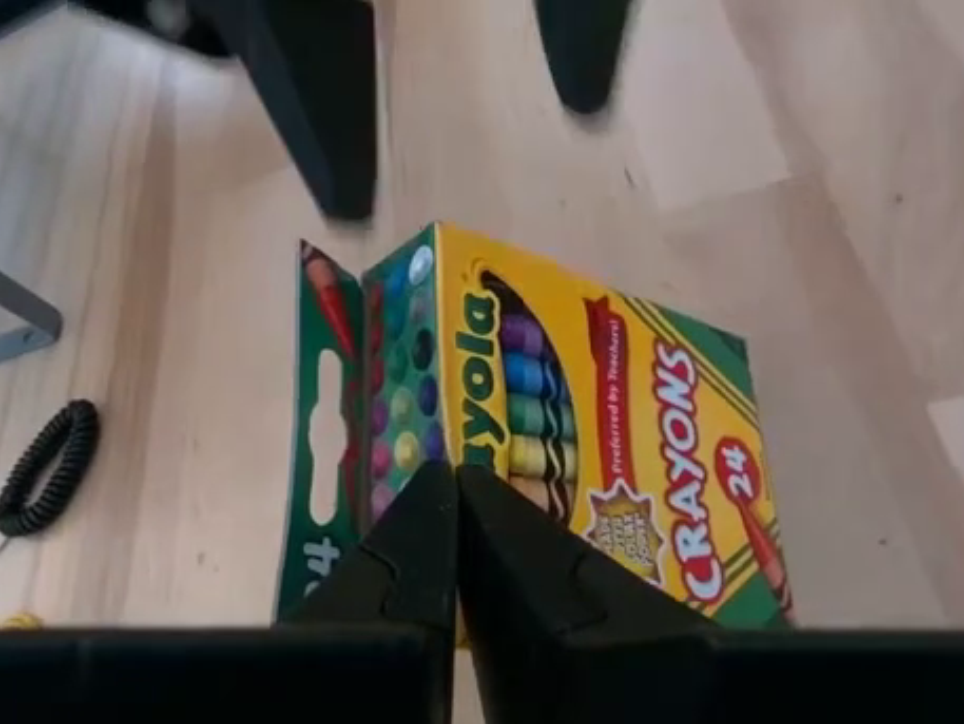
(1) Does the black coil at 66,437 have to move farther from or closer to the camera to get to the box at 530,374?
Solution: Closer.
(2) Toward which side of the frame must the box at 530,374 be moved to get to the black coil at 66,437? Say left or right.
Solution: Left.
